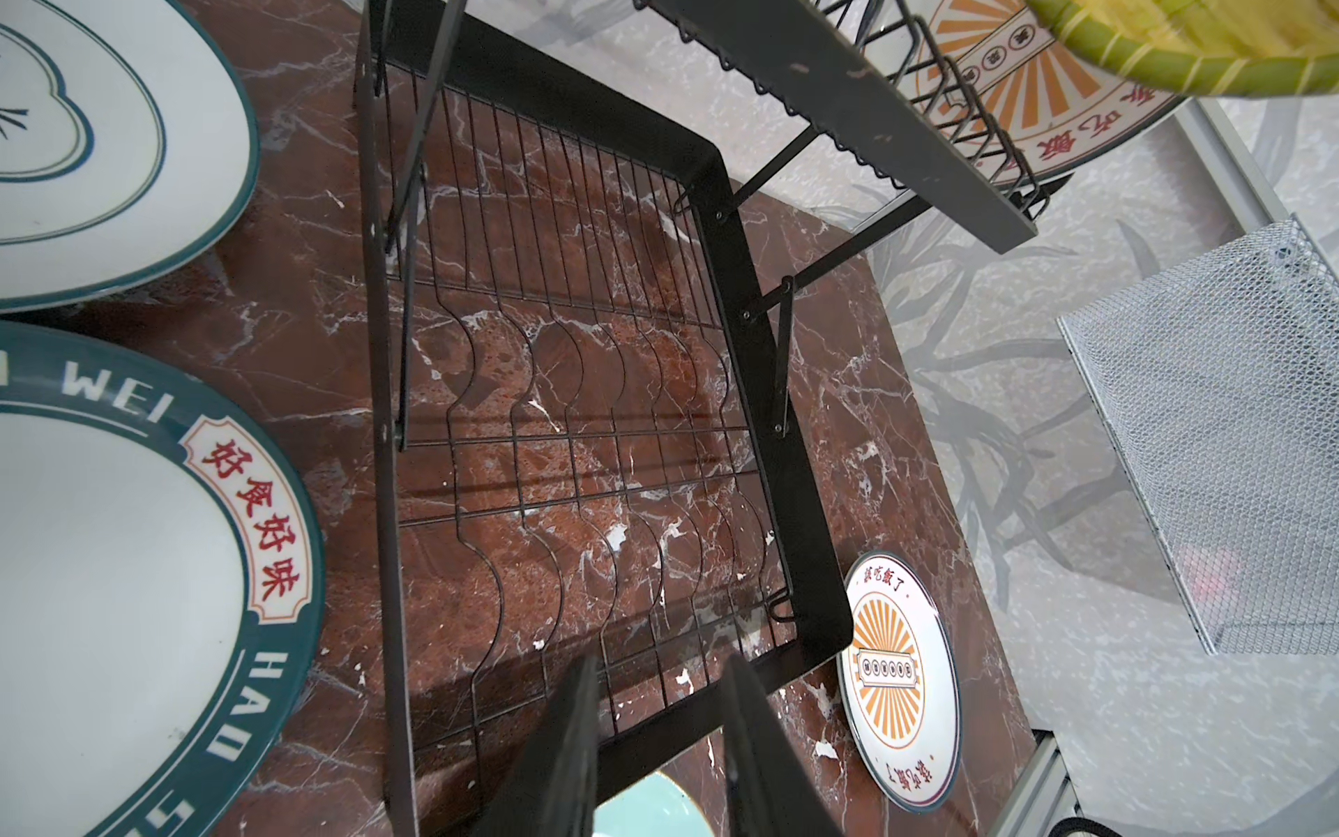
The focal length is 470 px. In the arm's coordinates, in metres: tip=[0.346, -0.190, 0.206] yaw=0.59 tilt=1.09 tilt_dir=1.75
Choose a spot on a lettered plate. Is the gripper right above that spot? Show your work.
Lettered plate: pixel (164, 568)
Where the gripper would land: (429, 681)
Offset right in the image ≈ -0.107 m
Offset up in the image ≈ 0.038 m
Image right, in the arm's axes = (cos(yaw), sin(yaw)) = (cos(0.59), sin(0.59)) = (0.831, 0.556)
Image up, in the arm's axes = (-sin(yaw), cos(yaw)) = (-0.556, 0.831)
Move = offset right × image right + offset up × image up = -0.107 × (0.831, 0.556) + 0.038 × (-0.556, 0.831) = (-0.110, -0.028) m
Goal = tip + move = (0.346, -0.190) + (-0.110, -0.028) = (0.236, -0.218) m
Distance to move = √((-0.110)² + (-0.028)²) = 0.114 m
Lined up (within 0.02 m)? 0.114 ≥ 0.02, so no
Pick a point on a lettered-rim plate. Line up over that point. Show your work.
Lettered-rim plate: pixel (174, 416)
Where the gripper would land: (429, 681)
Offset right in the image ≈ -0.122 m
Offset up in the image ≈ 0.091 m
Image right, in the arm's axes = (cos(yaw), sin(yaw)) = (cos(0.59), sin(0.59)) = (0.831, 0.556)
Image up, in the arm's axes = (-sin(yaw), cos(yaw)) = (-0.556, 0.831)
Move = offset right × image right + offset up × image up = -0.122 × (0.831, 0.556) + 0.091 × (-0.556, 0.831) = (-0.152, 0.008) m
Goal = tip + move = (0.346, -0.190) + (-0.152, 0.008) = (0.194, -0.182) m
Distance to move = √((-0.152)² + 0.008²) = 0.152 m
Lined up already (within 0.02 m)? 0.152 ≥ 0.02, so no
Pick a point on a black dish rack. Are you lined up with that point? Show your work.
Black dish rack: pixel (560, 228)
Where the gripper would land: (429, 681)
Offset right in the image ≈ 0.032 m
Offset up in the image ≈ 0.301 m
Image right, in the arm's axes = (cos(yaw), sin(yaw)) = (cos(0.59), sin(0.59)) = (0.831, 0.556)
Image up, in the arm's axes = (-sin(yaw), cos(yaw)) = (-0.556, 0.831)
Move = offset right × image right + offset up × image up = 0.032 × (0.831, 0.556) + 0.301 × (-0.556, 0.831) = (-0.141, 0.268) m
Goal = tip + move = (0.346, -0.190) + (-0.141, 0.268) = (0.205, 0.078) m
Distance to move = √((-0.141)² + 0.268²) = 0.303 m
Lined up (within 0.02 m)? 0.303 ≥ 0.02, so no
